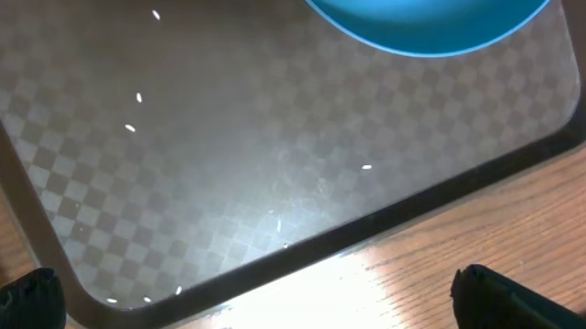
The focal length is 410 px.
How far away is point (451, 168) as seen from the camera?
30.8 cm

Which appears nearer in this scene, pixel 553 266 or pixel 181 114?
pixel 181 114

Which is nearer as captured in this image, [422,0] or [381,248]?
[422,0]

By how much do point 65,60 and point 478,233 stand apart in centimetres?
31.2

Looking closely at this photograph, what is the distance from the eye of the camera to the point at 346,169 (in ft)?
0.953

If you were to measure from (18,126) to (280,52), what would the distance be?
0.172 meters

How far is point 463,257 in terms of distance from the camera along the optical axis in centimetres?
32.3

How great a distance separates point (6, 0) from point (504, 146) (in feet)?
1.137

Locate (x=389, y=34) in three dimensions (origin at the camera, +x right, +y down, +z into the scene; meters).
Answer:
(0.060, -0.082, 0.261)

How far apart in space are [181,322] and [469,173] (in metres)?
0.227

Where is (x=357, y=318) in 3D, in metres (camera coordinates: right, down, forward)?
(0.047, 0.113, 0.314)

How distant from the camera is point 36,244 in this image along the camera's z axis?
0.823 ft

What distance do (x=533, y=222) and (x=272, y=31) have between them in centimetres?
24.4

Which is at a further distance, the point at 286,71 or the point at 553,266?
the point at 553,266

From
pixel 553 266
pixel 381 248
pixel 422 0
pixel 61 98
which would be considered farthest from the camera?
pixel 553 266

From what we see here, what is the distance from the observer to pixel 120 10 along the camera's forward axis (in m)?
0.242

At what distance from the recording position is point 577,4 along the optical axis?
29.7cm

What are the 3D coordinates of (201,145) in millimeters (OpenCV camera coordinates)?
(-60, -13, 267)

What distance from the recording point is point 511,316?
0.076 metres

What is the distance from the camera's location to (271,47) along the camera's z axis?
0.266 m

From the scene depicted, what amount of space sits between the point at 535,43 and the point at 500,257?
15.9 centimetres

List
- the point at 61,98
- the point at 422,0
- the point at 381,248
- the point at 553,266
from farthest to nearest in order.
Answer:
the point at 553,266 → the point at 381,248 → the point at 422,0 → the point at 61,98

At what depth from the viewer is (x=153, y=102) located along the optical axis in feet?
0.839
